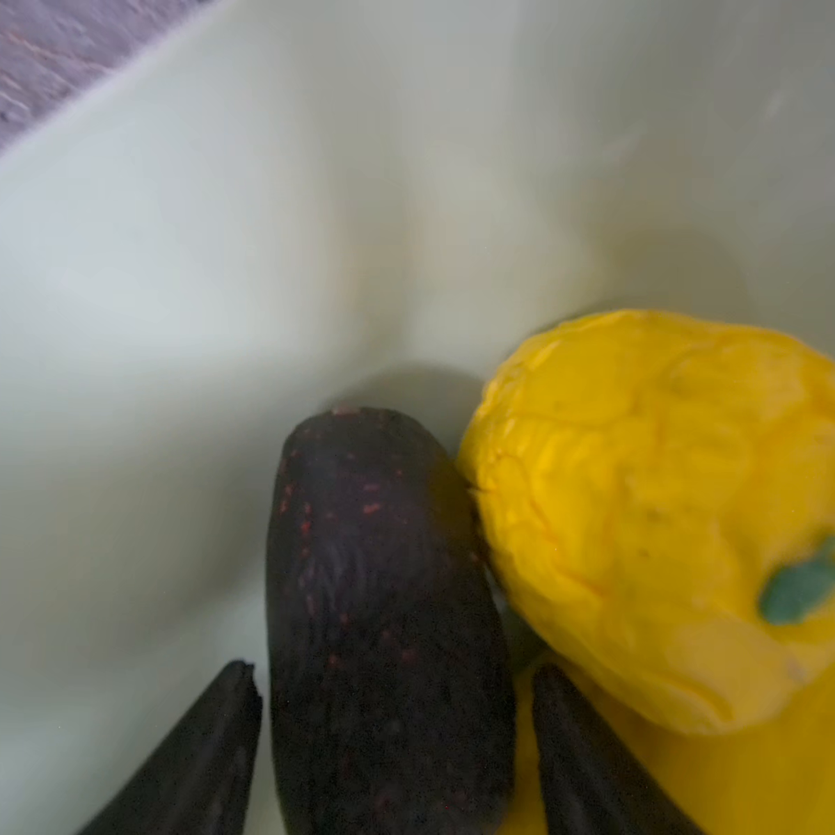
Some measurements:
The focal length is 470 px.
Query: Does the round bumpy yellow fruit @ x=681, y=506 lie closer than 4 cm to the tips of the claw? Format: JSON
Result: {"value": false}
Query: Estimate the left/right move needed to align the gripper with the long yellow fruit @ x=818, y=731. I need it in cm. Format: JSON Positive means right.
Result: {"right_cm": 7.2}
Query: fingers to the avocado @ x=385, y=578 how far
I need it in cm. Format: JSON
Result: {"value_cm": 2.8}
